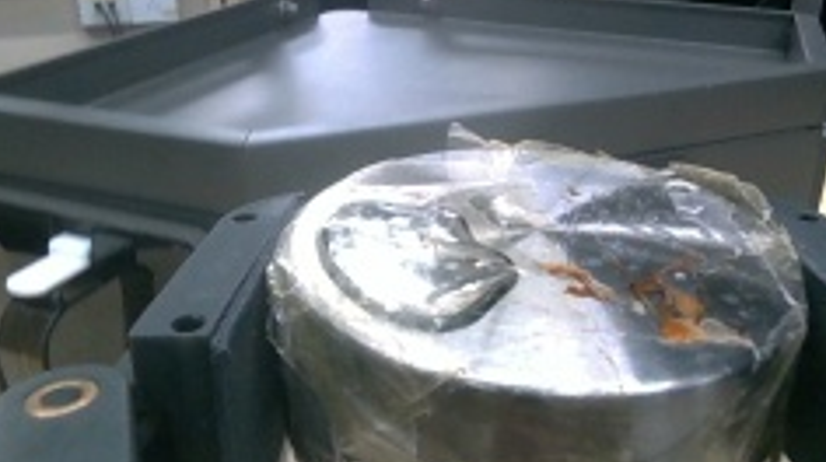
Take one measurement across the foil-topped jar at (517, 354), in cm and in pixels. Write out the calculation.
Actual size ~ 5.1 cm
Opposite edges: (278, 346), (789, 365)
Size in pixels = sqrt((789 - 278)**2 + (365 - 346)**2) = 511 px
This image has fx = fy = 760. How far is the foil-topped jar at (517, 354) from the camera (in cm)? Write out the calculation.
Depth = focal length * actual size / size in pixels = 760 * 5.1 / 511 = 7.6 cm
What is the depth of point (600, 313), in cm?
7.5
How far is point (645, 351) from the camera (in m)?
0.071
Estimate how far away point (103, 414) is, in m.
0.065
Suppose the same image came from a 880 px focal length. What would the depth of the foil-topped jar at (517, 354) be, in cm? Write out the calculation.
Depth = focal length * actual size / size in pixels = 880 * 5.1 / 511 = 8.8 cm
